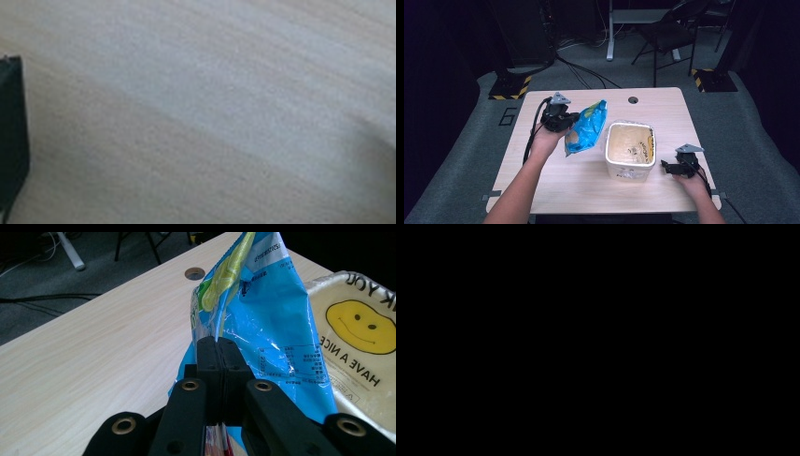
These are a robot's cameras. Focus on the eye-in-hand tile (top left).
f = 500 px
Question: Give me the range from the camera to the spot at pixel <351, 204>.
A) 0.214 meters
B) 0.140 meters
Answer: B) 0.140 meters

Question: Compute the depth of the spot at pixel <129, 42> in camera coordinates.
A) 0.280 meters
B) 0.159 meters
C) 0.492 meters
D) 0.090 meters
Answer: B) 0.159 meters

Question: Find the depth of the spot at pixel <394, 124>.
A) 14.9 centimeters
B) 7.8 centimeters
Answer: A) 14.9 centimeters

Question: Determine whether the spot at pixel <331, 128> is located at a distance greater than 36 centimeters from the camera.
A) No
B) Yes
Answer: A) No

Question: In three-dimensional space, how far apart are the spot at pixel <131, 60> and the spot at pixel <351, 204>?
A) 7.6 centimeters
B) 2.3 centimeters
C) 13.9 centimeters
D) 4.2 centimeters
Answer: A) 7.6 centimeters

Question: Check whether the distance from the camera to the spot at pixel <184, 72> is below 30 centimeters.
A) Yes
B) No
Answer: A) Yes

